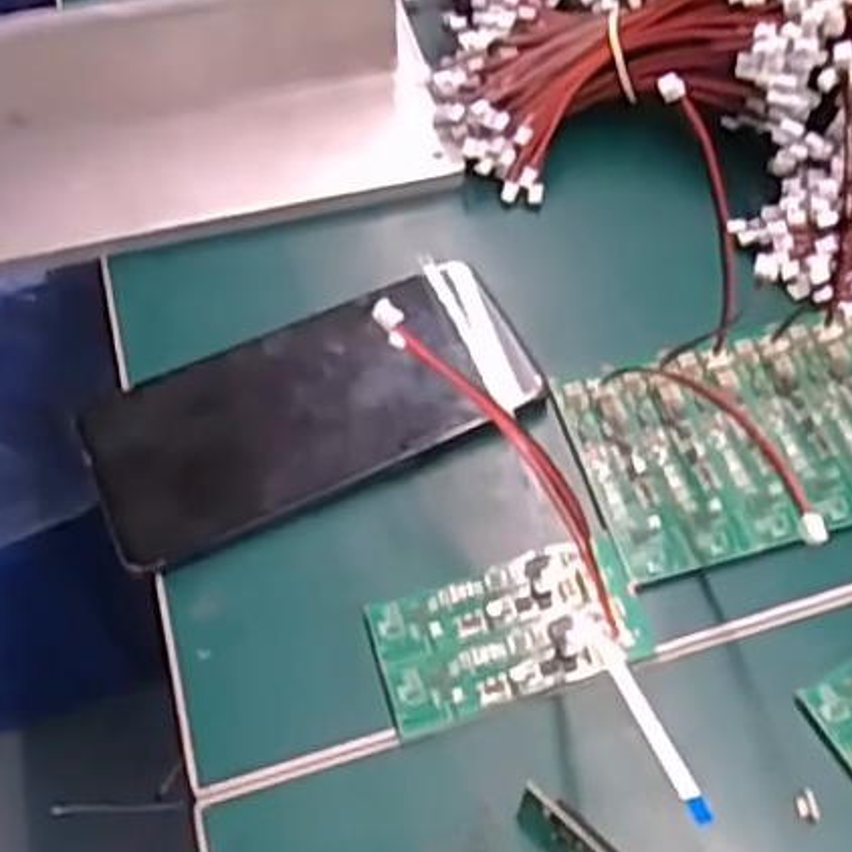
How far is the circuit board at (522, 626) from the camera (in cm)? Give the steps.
Opposite edges: (379, 675), (633, 592)
Actual size ≈ 8.3 cm
Size in the image = √((633 - 379)² + (675 - 592)²) = 267 px
Focal length ≈ 1180 px
Distance = focal length · actual size / size in the image = 1180 · 8.3 / 267 = 36.7 cm
